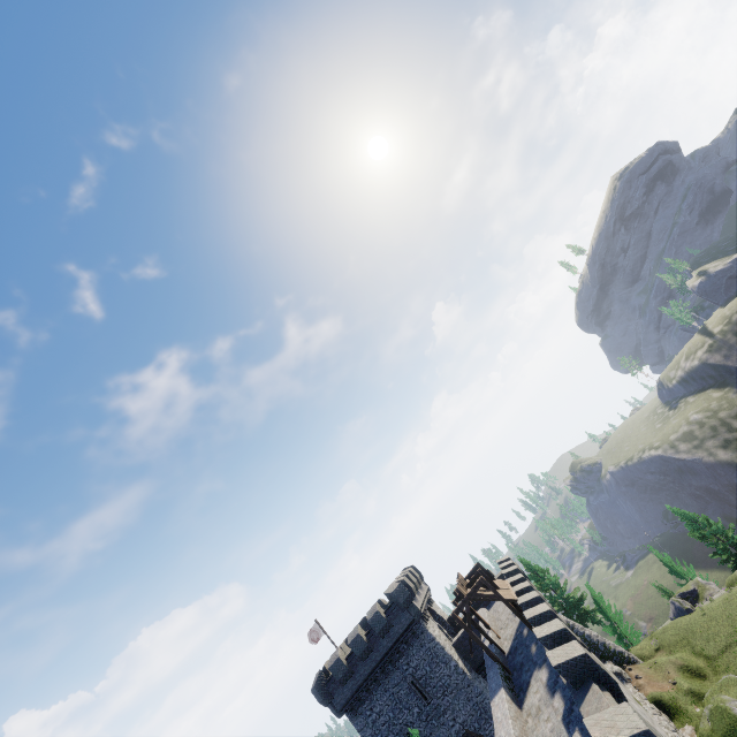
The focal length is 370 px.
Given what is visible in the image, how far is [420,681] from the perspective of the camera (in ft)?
102

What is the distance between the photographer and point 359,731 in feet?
101

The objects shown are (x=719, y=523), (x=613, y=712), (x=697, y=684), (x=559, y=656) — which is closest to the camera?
(x=613, y=712)

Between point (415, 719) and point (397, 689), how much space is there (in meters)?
2.32

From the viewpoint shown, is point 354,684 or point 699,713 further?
point 354,684

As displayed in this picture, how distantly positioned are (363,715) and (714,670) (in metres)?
27.0

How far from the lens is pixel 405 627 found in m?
32.0

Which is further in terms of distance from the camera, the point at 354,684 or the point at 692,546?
the point at 692,546

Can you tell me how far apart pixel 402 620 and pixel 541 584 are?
16059mm

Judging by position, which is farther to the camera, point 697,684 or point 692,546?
point 692,546

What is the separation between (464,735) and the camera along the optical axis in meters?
29.1

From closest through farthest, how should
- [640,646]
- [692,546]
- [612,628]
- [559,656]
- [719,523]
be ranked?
[559,656], [640,646], [612,628], [719,523], [692,546]

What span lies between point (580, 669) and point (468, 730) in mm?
23516

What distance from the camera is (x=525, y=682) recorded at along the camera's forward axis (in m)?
19.5

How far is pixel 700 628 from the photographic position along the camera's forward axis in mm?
30344

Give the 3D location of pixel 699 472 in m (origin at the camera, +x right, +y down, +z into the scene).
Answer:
(67.78, 21.33, 75.44)

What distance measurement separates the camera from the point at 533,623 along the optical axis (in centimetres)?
1905

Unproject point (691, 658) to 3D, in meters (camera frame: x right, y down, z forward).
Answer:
(25.54, 22.90, 29.14)

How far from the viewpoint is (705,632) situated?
2966 cm

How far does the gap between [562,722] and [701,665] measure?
23.7 metres

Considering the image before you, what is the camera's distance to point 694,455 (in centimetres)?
7569

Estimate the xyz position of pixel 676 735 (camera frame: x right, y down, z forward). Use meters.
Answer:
(18.31, 21.80, 21.91)

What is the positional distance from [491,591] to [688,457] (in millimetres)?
78019
